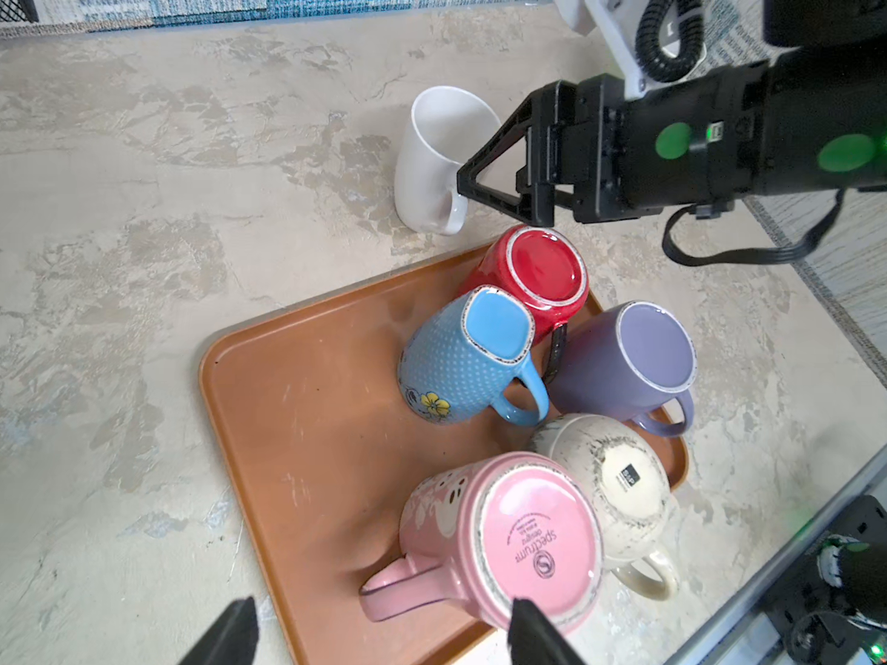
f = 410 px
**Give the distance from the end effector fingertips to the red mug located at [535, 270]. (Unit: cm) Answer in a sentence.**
Distance is 28.0 cm.

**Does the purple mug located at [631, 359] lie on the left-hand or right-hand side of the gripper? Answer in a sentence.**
The answer is right.

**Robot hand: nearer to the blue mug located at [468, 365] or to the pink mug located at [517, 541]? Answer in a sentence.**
That would be the pink mug.

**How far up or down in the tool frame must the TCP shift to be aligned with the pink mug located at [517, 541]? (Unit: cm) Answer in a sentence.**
The up/down offset of the pink mug located at [517, 541] from the tool axis, in gripper coordinates, is 9.1 cm down.

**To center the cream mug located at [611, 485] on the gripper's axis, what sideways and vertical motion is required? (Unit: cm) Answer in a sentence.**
Move the gripper 15.0 cm right and 10.3 cm down.

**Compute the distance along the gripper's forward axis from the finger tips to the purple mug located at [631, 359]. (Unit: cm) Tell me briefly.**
About 20.8 cm along the axis.

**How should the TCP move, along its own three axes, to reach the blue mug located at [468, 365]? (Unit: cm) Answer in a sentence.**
Using the gripper's own axes, the move from the fingertips to the blue mug located at [468, 365] is 5.9 cm right, 4.1 cm down and 17.5 cm forward.

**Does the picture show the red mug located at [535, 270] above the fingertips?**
Yes.

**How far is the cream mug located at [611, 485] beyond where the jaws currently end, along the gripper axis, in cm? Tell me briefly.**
Still 13.5 cm.

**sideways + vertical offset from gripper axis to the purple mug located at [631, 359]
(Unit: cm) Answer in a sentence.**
Move 19.1 cm right and 5.5 cm down.

